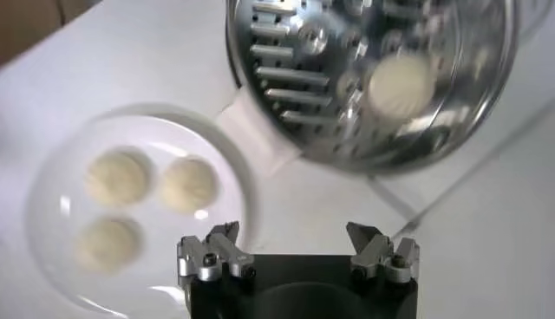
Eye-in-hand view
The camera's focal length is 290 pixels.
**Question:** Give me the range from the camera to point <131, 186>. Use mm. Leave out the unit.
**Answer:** 423

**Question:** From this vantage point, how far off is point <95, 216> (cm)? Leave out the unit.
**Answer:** 43.7

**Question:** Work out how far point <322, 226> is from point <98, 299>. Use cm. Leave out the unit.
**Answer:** 38.1

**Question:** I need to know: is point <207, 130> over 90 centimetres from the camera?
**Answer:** no

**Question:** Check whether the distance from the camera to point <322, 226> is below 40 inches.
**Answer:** yes

